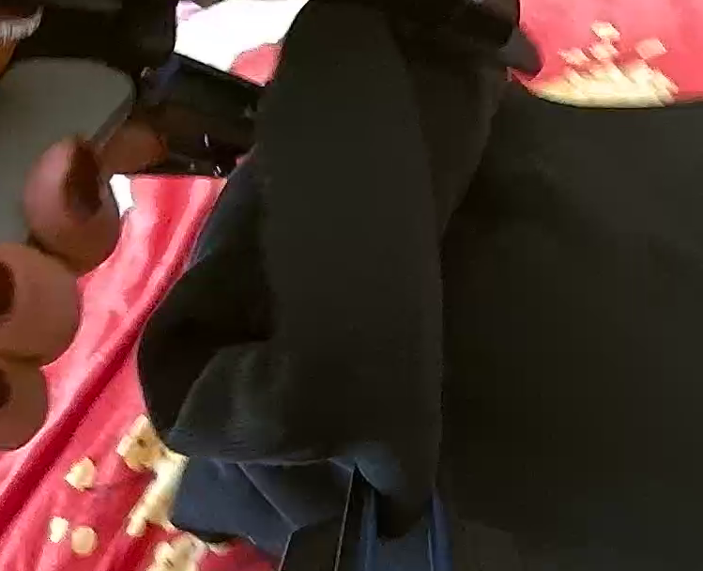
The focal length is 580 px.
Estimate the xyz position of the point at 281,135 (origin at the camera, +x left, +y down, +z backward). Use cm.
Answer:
(1.3, -2.8, -10.6)

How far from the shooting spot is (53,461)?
0.853 feet

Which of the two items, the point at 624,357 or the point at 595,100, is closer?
the point at 624,357

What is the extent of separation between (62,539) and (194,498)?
9.5 cm

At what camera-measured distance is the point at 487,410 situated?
0.169 m

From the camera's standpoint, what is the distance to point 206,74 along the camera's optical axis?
145 millimetres

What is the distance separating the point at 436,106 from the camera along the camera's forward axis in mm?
129

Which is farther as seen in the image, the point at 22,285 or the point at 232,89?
the point at 232,89

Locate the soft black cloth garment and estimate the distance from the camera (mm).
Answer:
(671,342), 158 mm

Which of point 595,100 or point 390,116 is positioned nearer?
point 390,116

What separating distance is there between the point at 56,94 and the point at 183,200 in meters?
0.311

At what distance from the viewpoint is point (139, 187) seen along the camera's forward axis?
1.364ft

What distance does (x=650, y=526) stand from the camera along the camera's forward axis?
0.401ft

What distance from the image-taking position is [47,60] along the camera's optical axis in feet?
0.256

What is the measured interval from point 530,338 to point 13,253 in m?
0.153

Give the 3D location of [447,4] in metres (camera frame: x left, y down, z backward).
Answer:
(-0.020, -0.063, -0.116)

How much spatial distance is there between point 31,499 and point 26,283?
24.0cm

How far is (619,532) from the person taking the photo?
0.123 m
